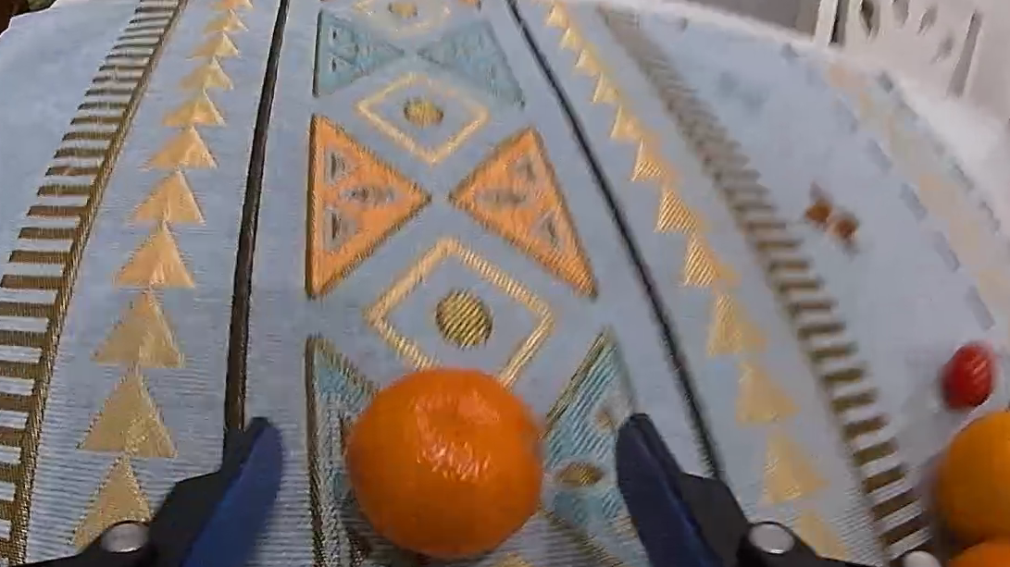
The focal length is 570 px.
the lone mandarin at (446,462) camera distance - 0.105 meters
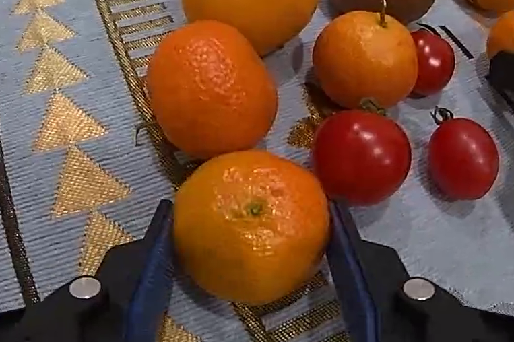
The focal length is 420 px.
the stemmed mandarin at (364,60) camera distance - 0.145 meters
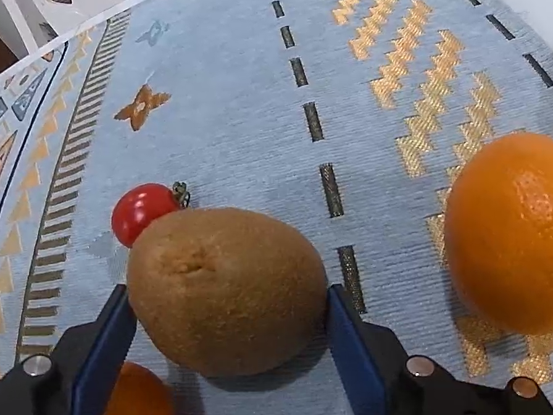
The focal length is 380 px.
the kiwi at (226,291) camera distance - 0.089 meters
